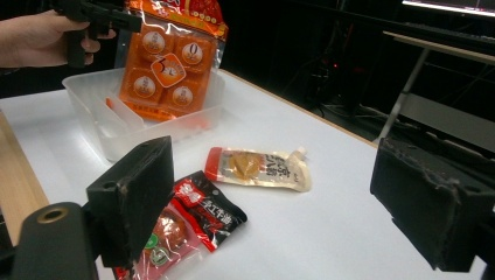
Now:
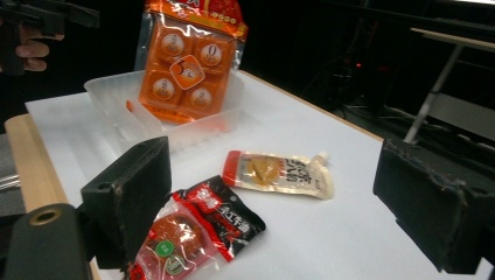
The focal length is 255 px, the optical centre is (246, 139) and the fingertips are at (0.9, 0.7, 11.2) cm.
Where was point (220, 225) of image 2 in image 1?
[203, 218]
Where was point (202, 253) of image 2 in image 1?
[186, 245]
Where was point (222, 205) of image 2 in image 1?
[205, 199]
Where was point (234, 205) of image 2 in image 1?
[216, 199]
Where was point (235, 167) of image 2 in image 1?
[217, 163]
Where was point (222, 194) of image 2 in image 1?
[204, 188]
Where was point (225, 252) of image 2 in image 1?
[209, 243]
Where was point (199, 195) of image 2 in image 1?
[182, 190]
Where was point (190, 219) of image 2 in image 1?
[174, 213]
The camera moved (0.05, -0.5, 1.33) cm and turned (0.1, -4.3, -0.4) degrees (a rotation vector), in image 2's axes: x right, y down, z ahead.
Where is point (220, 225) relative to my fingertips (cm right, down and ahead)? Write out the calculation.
Match in image 1: (203, 218)
Lens distortion: small
With the camera's turn undone = (203, 218) rotated by (-0.1, 4.3, 0.4) degrees = (222, 217)
Shift in y = 217 - 225 = -8 px, too small to triangulate
Estimated depth: about 29.4 cm
Right of the camera = (x - centre x) * depth / focal length = (220 - 246) * 29.4 / 255 = -3.0 cm
Down from the camera = (y - centre y) * depth / focal length = (225 - 139) * 29.4 / 255 = 9.9 cm
From the fingertips = (right, down, depth) - fingertips = (-3.0, 9.9, 29.4) - (0.9, 0.7, 11.2) = (-3.9, 9.2, 18.2) cm
Is that point where the fingertips would close? no
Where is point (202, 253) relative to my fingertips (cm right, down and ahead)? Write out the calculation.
Match in image 1: (186, 245)
Lens distortion: small
With the camera's turn undone = (186, 245) rotated by (-0.1, 4.3, 0.4) degrees = (205, 244)
Shift in y = 244 - 253 = -9 px, too small to triangulate
Estimated depth: about 26.4 cm
Right of the camera = (x - centre x) * depth / focal length = (202 - 246) * 26.4 / 255 = -4.6 cm
Down from the camera = (y - centre y) * depth / focal length = (253 - 139) * 26.4 / 255 = 11.8 cm
From the fingertips = (right, down, depth) - fingertips = (-4.6, 11.8, 26.4) - (0.9, 0.7, 11.2) = (-5.5, 11.1, 15.2) cm
Is that point where the fingertips would close? no
